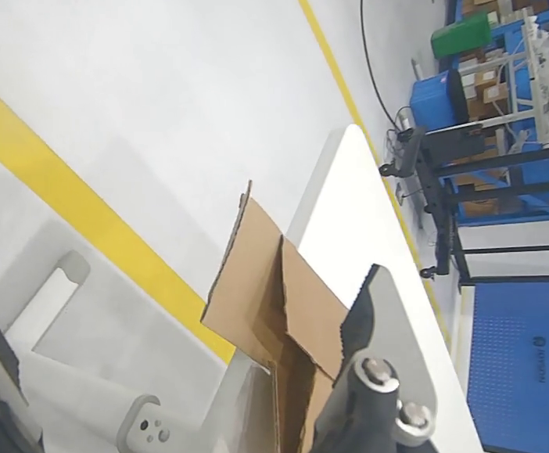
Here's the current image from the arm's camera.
Tell me how far into the scene the spot at x=546, y=345 sits, measured from the camera.
1: 12.14 m 2: 3.45 m 3: 6.47 m 4: 1.84 m

2

Let me know the depth of the spot at x=429, y=117.
1: 3.10 m 2: 4.99 m 3: 12.92 m 4: 8.03 m

1

Can you estimate how far the spot at x=398, y=62 is from the spot at x=429, y=117?
1: 0.72 m 2: 0.46 m

2

How far does the camera sit from the spot at x=398, y=62?
1: 3.01 m 2: 1.38 m 3: 6.53 m 4: 14.20 m

1

Which is nearest the camera out of the spot at x=68, y=132 and the spot at x=491, y=267?
1: the spot at x=491, y=267 2: the spot at x=68, y=132

2

